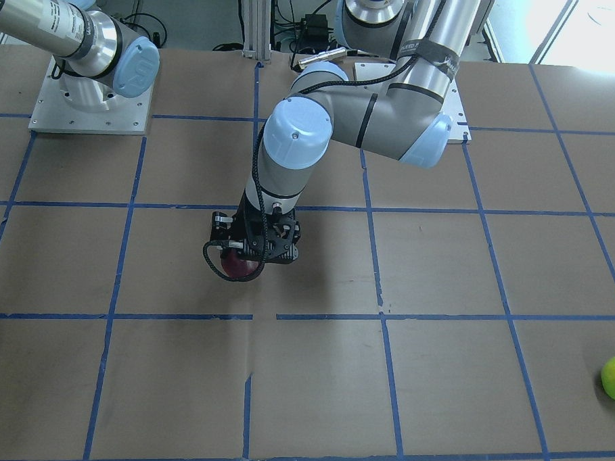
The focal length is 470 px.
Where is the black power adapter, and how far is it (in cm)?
(312, 30), 223.1 cm
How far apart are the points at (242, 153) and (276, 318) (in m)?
0.392
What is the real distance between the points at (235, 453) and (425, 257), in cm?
50.7
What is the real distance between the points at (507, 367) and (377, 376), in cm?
23.3
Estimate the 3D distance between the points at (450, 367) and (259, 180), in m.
0.489
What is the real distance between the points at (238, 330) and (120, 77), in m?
0.510
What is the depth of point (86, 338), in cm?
82.0
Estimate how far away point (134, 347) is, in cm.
81.8
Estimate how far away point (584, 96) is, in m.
1.183
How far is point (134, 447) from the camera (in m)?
0.737
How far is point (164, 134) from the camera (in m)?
1.052
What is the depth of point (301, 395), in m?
0.790
